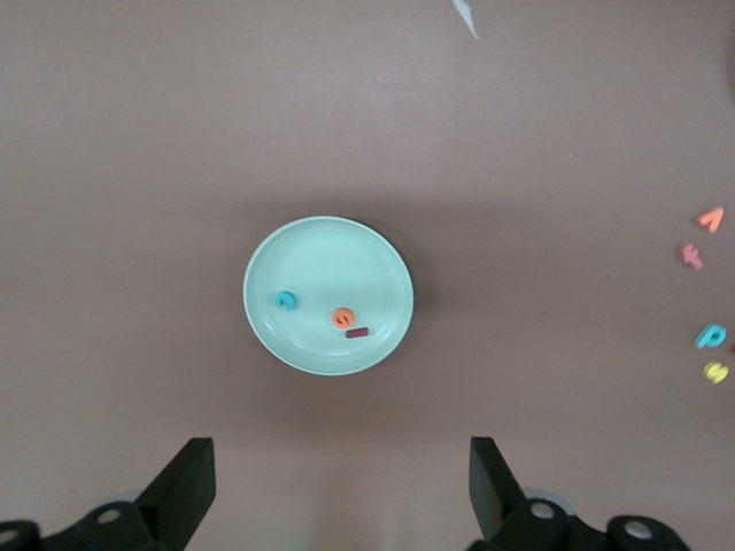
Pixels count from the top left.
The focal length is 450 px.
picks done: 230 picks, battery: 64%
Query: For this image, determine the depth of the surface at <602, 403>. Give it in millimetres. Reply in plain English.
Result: The surface at <602, 403> sits about 577 millimeters away.
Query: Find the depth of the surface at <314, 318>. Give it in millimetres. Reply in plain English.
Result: About 544 millimeters.
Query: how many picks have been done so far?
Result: 230 picks have been done so far.
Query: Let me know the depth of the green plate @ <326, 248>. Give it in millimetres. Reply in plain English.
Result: Approximately 519 millimeters.
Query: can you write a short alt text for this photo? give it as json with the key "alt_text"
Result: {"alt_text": "a round dish with small colourful pieces on it, on a plain brownish surface, with more pieces off to the right and black gripper fingers at the bottom"}
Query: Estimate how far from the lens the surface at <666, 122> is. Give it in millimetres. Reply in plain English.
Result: Roughly 472 millimeters.
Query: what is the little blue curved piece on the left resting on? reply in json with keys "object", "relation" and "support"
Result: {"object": "blue curved piece", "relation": "on", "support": "plate"}
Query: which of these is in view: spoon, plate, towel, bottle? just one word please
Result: plate
